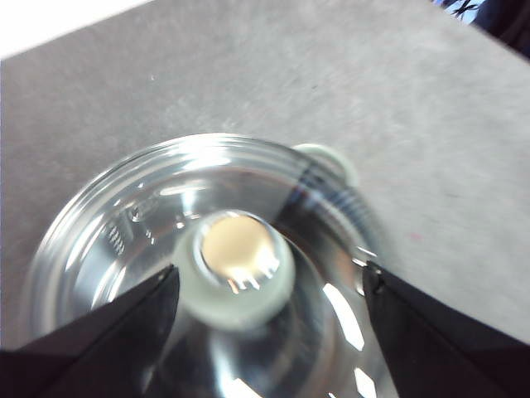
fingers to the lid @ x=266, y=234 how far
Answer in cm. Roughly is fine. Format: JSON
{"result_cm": 8}
